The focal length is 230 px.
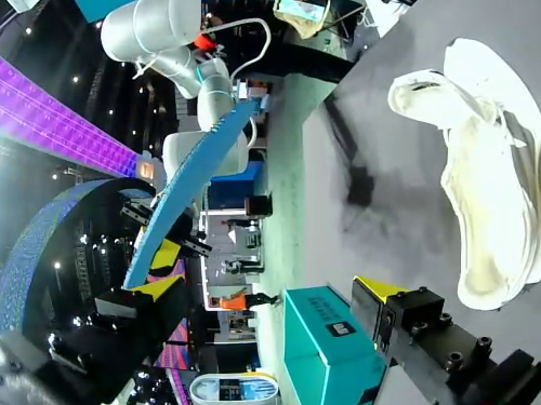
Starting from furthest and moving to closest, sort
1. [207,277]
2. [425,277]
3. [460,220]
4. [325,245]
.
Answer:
[207,277], [325,245], [425,277], [460,220]

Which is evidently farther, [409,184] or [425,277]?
[409,184]

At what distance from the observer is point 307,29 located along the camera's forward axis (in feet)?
5.36

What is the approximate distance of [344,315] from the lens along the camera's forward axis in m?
0.50

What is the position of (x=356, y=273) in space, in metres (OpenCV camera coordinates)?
(0.210, 0.177, 0.518)

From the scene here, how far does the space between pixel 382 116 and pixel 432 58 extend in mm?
171

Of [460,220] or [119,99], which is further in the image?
[119,99]

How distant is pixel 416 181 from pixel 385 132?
128 mm

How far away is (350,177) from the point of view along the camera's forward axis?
1.819 feet

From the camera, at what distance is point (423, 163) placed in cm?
30.1

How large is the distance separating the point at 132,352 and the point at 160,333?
2.0 cm

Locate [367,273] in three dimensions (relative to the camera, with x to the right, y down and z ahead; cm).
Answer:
(21.9, 16.4, 47.1)

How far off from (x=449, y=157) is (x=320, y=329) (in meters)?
0.44

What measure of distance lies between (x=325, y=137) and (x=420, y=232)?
47.1 centimetres

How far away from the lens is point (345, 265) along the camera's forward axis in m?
0.58

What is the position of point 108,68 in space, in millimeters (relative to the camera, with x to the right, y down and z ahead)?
(-4046, -3260, 3858)

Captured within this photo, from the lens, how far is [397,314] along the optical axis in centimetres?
5.9

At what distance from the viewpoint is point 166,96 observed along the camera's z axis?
5.95m

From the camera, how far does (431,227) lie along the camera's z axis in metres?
0.29

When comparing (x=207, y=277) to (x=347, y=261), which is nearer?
(x=347, y=261)

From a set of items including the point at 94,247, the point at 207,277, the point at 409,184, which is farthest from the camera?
the point at 207,277

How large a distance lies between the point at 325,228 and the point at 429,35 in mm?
616

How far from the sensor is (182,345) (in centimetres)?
518.3
